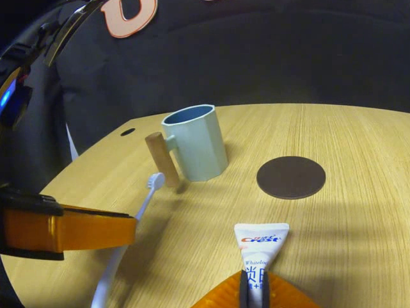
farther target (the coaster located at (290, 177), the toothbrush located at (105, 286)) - the coaster
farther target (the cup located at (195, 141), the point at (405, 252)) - the cup located at (195, 141)
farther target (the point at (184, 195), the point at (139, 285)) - the point at (184, 195)
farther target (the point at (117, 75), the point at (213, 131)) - the point at (117, 75)
